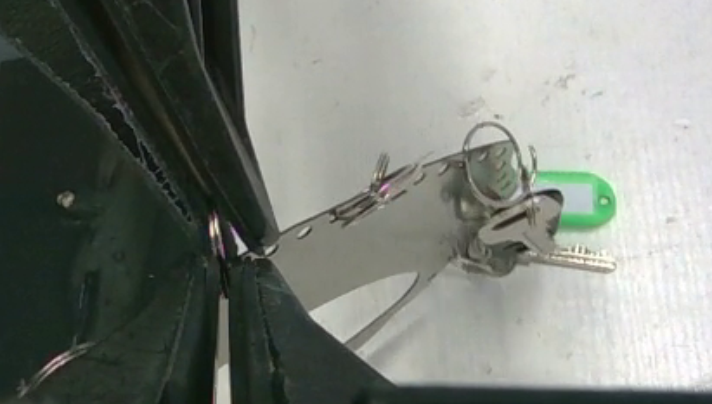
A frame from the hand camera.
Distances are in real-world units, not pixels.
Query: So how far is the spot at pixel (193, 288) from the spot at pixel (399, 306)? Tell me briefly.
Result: It's about 17.8 cm.
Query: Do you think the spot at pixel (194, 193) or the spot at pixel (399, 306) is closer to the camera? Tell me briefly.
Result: Pretty sure it's the spot at pixel (194, 193).
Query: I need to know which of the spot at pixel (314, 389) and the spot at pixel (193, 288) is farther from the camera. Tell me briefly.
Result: The spot at pixel (193, 288), by depth.
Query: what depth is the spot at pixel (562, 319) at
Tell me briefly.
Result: I'd say 28.1 cm.
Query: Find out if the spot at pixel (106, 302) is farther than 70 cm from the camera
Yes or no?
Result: no
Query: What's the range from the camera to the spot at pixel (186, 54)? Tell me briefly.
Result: About 12.7 cm.
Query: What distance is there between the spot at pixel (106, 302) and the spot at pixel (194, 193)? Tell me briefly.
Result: I get 20.2 cm.
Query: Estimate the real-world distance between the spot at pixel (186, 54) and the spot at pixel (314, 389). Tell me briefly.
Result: Roughly 6.9 cm in a straight line.
